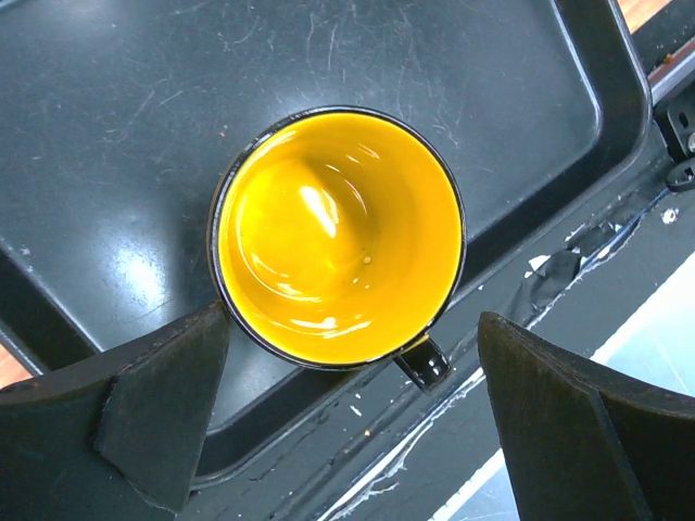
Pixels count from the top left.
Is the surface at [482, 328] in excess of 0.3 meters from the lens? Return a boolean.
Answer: false
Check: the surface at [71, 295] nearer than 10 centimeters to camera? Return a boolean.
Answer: false
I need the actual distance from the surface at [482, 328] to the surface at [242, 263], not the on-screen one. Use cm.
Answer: 9.3 centimeters
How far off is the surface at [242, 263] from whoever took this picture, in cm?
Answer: 16.7 centimeters
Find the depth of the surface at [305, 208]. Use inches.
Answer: 6.9 inches
